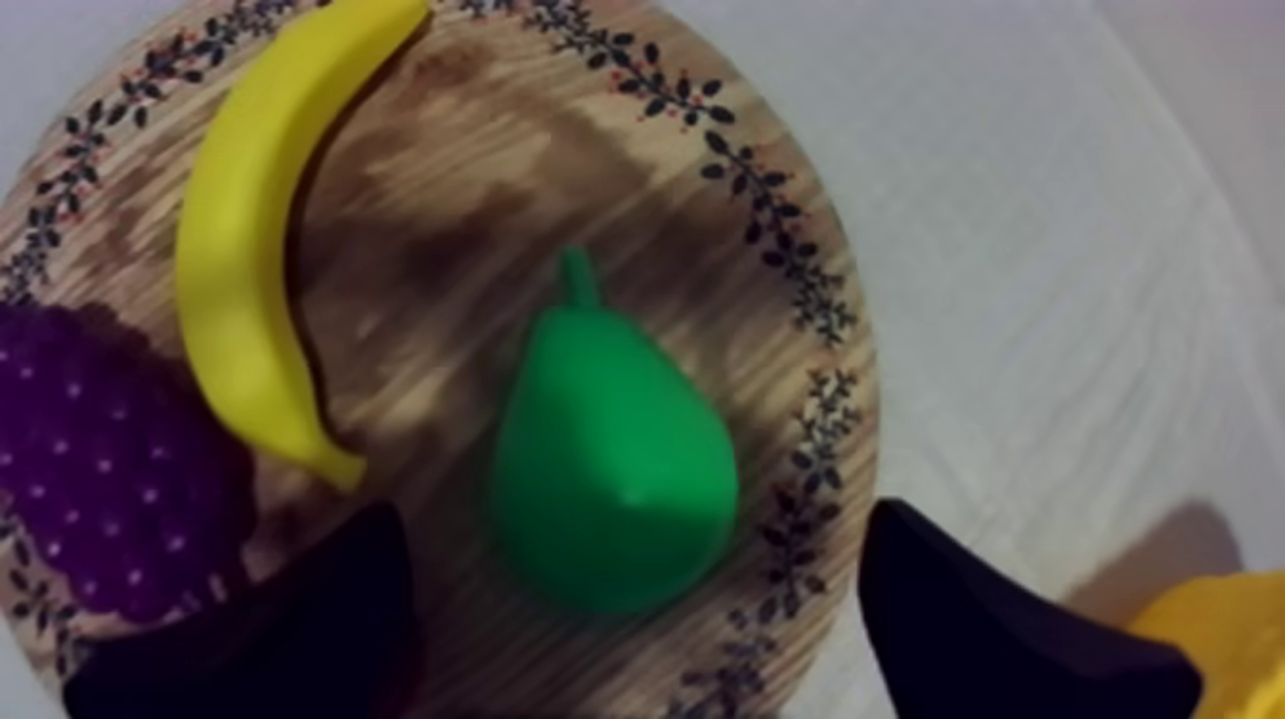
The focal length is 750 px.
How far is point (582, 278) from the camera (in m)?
0.193
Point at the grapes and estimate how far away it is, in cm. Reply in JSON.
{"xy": [106, 469], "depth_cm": 14.2}
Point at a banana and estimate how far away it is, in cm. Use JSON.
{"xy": [257, 232], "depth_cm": 17.4}
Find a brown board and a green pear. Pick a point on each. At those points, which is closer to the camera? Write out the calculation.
Brown board: pixel (480, 174), depth ~ 21.5 cm
Green pear: pixel (612, 469), depth ~ 16.2 cm
Depths: 16.2 < 21.5
Closer: green pear
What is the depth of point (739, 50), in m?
0.241
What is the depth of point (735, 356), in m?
0.222
